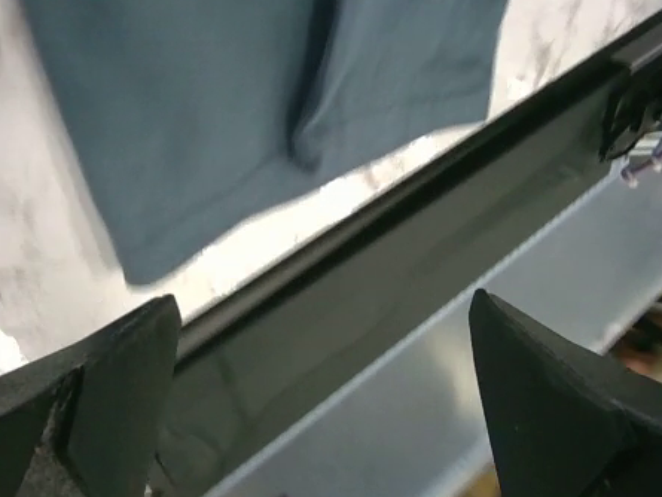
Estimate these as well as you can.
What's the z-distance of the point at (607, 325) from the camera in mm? 849 millimeters.
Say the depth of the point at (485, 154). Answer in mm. 376 millimeters.
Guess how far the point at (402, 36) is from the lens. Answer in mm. 268 millimeters.
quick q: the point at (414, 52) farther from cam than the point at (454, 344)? Nope.
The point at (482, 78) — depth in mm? 326 millimeters.
